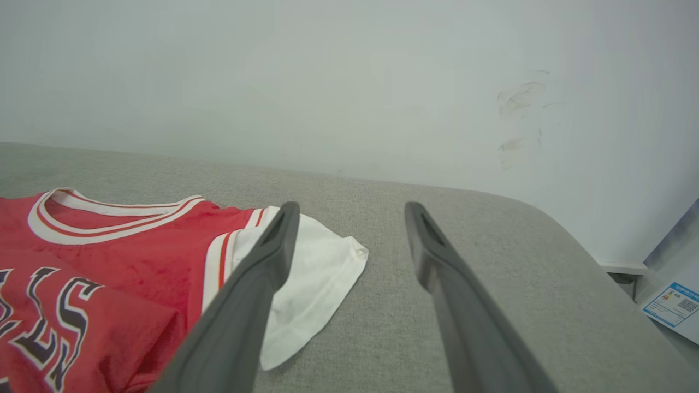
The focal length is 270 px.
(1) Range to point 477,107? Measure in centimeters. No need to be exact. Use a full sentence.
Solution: Along the camera's viewing axis, point 477,107 is 51 cm out.
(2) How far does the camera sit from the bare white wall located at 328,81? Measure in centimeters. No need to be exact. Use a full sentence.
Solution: The bare white wall located at 328,81 lies at roughly 51 cm from the camera.
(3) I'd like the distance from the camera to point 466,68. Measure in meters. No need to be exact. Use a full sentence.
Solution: Point 466,68 appears at a camera distance of 0.48 m.
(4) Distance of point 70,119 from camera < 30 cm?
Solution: No.
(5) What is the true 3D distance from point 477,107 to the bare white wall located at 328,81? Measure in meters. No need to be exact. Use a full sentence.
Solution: A straight line from point 477,107 to the bare white wall located at 328,81 would be 0.29 m long.
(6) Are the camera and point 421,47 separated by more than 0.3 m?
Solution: Yes.
